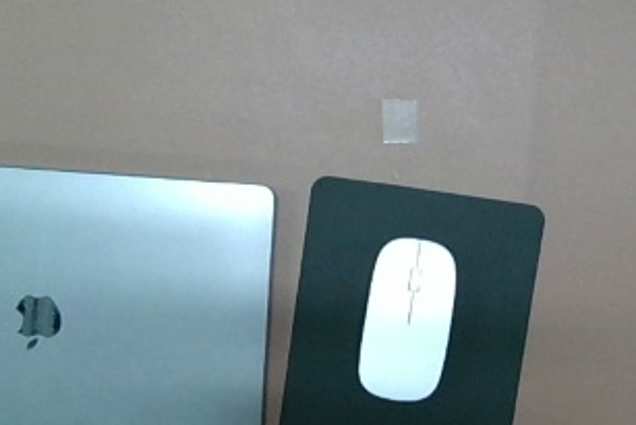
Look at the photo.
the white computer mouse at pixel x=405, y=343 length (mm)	115
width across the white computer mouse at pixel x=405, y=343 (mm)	59
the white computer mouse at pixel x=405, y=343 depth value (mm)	563
